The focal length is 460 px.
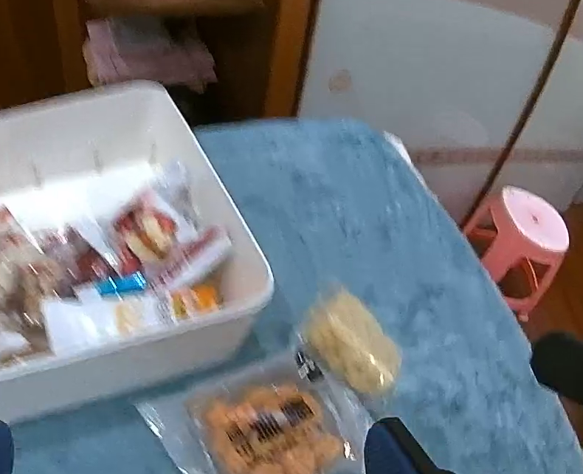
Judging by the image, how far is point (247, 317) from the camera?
25.7 cm

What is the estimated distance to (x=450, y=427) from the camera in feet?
1.019

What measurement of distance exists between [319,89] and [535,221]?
2.449ft

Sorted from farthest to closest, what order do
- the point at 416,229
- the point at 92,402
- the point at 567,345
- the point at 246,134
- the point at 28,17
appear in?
the point at 28,17
the point at 246,134
the point at 416,229
the point at 92,402
the point at 567,345

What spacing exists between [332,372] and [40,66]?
130.5 centimetres

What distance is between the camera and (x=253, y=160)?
463 millimetres

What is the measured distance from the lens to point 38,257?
29.3cm

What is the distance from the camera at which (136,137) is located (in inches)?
15.94

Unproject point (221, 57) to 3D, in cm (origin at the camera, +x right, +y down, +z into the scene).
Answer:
(-13.9, -40.5, 95.7)

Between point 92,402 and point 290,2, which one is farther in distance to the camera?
point 290,2

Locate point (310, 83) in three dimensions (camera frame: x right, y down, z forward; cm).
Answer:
(4.6, -29.1, 83.1)

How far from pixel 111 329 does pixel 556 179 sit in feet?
5.632

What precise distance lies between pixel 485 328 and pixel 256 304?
24.2 centimetres

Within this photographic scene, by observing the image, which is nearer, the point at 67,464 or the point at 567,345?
the point at 567,345

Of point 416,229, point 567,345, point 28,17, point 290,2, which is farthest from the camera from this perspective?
point 28,17

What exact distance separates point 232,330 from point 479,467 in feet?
0.715

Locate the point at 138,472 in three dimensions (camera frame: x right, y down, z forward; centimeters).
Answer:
(-9.1, 14.6, 24.4)

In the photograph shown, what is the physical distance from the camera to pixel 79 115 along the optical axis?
1.181 ft

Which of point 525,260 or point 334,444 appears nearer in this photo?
point 334,444

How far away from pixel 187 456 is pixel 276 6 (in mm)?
680

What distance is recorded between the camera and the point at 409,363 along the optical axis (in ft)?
1.119

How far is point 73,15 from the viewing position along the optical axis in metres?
1.065

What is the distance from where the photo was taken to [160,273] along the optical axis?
11.85 inches
